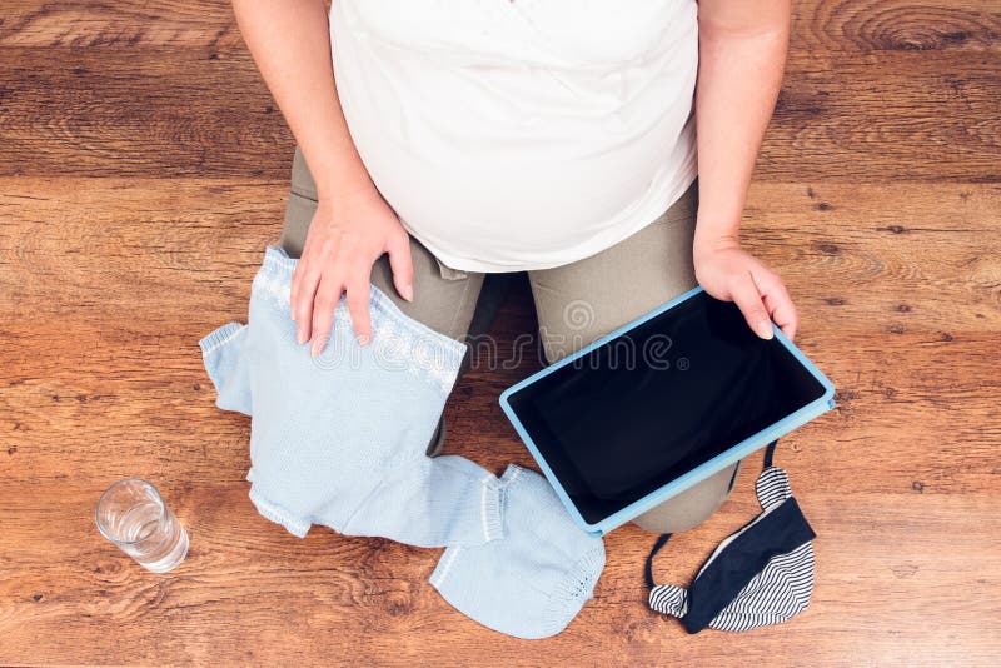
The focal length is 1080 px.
1. Tell me the distance from the viewpoint to the navy striped fabric at <747, 569>. Measure in cm. Format: JSON
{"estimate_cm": 112.2}
2. Depth estimate for the blue tablet case at <693, 473>, please. Measure in cm. Format: JSON
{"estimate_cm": 98.6}
3. Depth estimate for the beige pants at <558, 305>, please. Measure in cm. Format: JSON
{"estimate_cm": 109.4}
